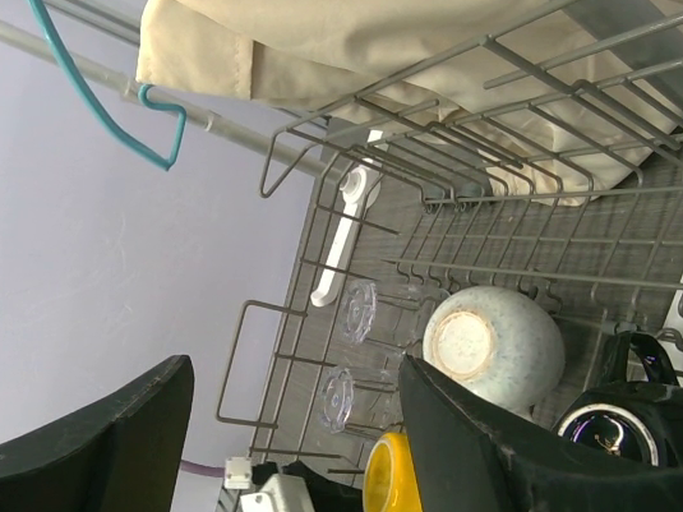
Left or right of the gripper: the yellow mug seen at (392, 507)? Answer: right
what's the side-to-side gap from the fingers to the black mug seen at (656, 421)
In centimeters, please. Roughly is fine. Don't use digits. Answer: right by fifteen centimetres
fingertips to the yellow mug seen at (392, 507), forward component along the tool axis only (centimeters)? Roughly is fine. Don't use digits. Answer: four centimetres
